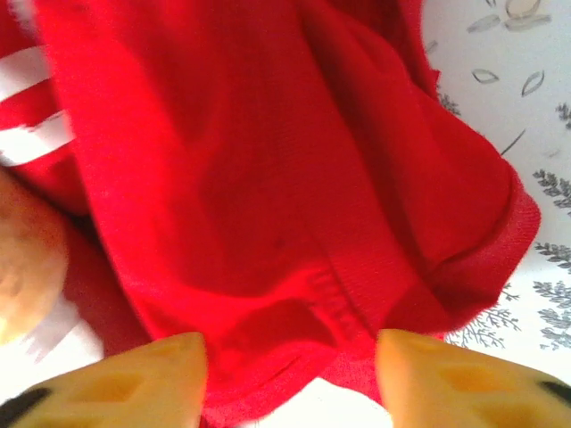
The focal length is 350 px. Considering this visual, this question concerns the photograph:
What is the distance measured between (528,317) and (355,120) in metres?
0.082

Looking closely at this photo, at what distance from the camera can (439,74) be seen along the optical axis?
0.106 m

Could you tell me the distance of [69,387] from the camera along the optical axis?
63 mm

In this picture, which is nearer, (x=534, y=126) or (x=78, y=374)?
(x=78, y=374)

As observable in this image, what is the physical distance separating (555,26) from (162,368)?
0.127 meters

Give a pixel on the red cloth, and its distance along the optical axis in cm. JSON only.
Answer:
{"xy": [268, 178], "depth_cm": 8.8}

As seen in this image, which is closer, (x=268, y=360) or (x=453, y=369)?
(x=453, y=369)

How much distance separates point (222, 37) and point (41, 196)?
7.6 cm

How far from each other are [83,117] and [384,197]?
0.083 m

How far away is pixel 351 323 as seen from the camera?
0.091 meters

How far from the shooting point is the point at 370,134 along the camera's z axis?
8.2 cm

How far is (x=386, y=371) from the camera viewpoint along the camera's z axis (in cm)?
8.5

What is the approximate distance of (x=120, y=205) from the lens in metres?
0.101

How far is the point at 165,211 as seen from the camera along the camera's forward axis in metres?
0.096

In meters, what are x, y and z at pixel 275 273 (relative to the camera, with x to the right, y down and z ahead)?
(-0.003, 0.016, 0.093)

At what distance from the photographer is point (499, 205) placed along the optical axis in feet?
0.272

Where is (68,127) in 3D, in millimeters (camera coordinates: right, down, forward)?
(-64, -25, 100)
